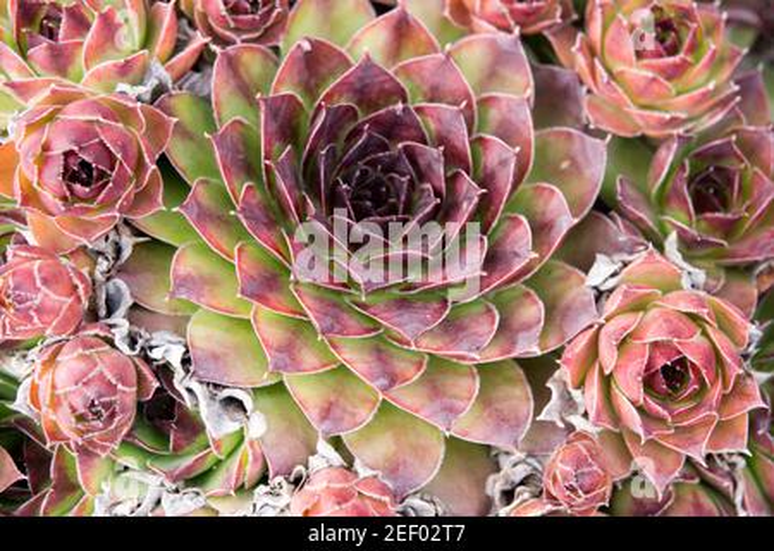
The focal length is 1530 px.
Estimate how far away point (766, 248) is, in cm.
29.2
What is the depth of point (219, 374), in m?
0.27
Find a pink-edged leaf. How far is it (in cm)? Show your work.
Position in the image: (379, 360)
Edges: (331, 346), (422, 372)
Size in pixels = sqrt((422 - 331)**2 + (372 - 346)**2) = 95 px
Real size ~ 1.7 cm
Depth = focal length * real size / size in pixels = 1530 * 1.7 / 95 = 27.4 cm
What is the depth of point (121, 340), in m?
0.27
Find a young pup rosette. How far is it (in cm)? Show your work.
Position in the image: (664, 371)
Edges: (632, 264), (699, 462)
Size in pixels = sqrt((699 - 632)**2 + (462 - 264)**2) = 209 px
Real size ~ 3.7 cm
Depth = focal length * real size / size in pixels = 1530 * 3.7 / 209 = 27.1 cm
